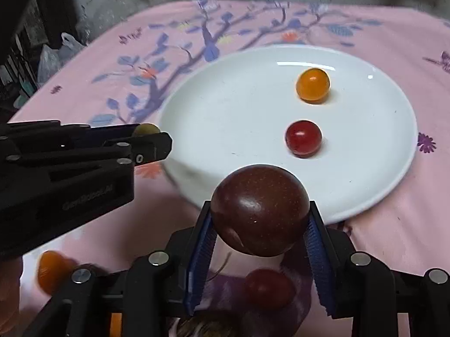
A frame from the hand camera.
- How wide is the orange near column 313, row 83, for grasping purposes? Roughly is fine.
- 4 centimeters
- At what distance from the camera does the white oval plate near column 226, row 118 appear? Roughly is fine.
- 29 centimeters
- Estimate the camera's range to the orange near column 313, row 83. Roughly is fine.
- 28 centimeters
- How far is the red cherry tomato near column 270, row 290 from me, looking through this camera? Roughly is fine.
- 15 centimeters
